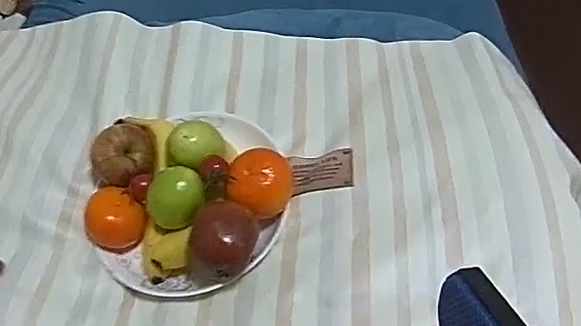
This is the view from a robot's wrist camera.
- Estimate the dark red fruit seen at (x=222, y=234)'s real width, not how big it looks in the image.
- 5.4 centimetres.
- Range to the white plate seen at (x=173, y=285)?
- 48.1 centimetres.
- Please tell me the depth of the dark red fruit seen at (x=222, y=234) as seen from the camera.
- 42.9 centimetres.
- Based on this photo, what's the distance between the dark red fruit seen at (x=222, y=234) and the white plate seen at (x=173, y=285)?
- 9.0 centimetres.
